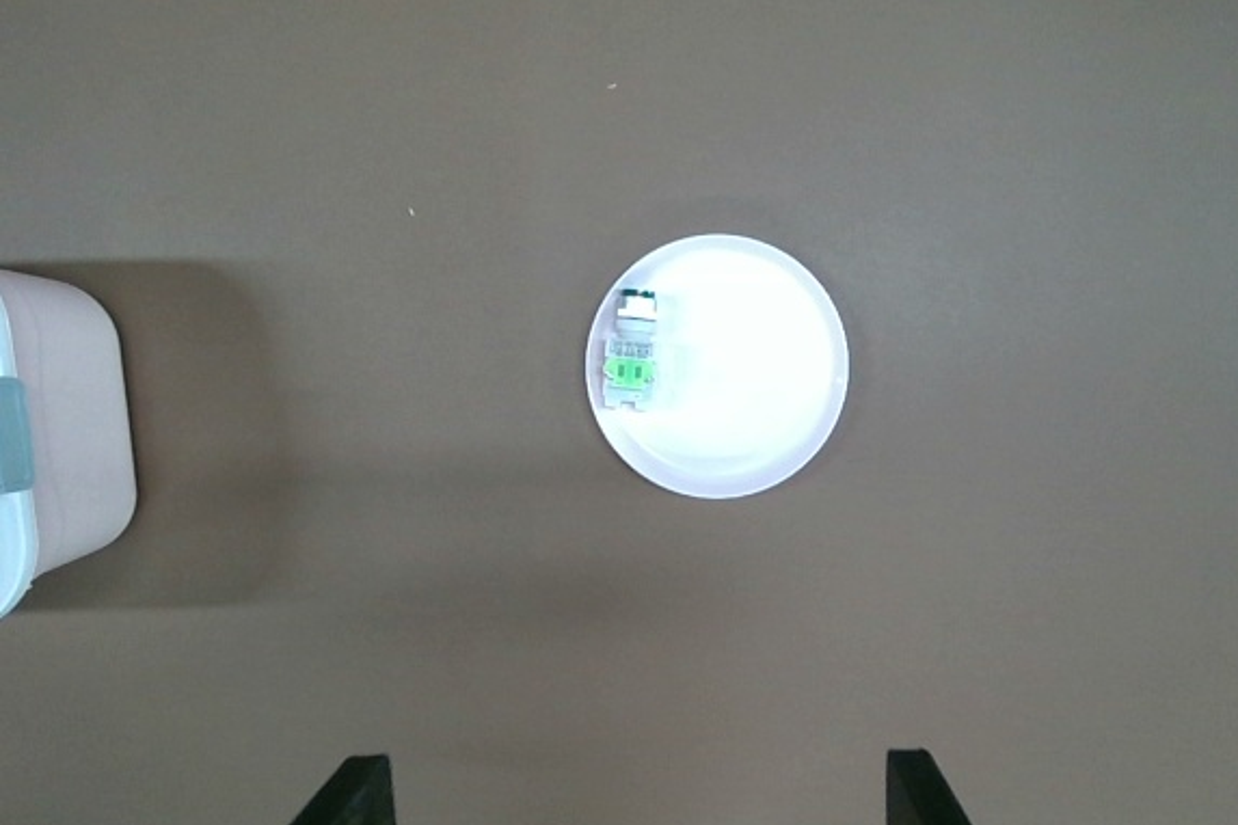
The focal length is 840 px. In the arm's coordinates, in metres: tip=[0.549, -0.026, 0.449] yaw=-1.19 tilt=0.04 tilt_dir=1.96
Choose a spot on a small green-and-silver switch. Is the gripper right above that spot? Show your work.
Small green-and-silver switch: at (631, 355)
Where the gripper would land: (699, 474)
Gap right in the image ≈ -0.044 m
Gap up in the image ≈ 0.087 m
Image right, in the arm's axes = (cos(yaw), sin(yaw)) = (cos(-1.19), sin(-1.19)) = (0.372, -0.928)
Image up, in the arm's axes = (-sin(yaw), cos(yaw)) = (0.928, 0.372)
Move = gap right × image right + gap up × image up = -0.044 × (0.372, -0.928) + 0.087 × (0.928, 0.372) = (0.064, 0.073) m
New position = tip + move = (0.549, -0.026) + (0.064, 0.073) = (0.613, 0.047) m
Length of the move = √(0.064² + 0.073²) = 0.097 m
Lined up (within 0.02 m)? 0.097 ≥ 0.02, so no
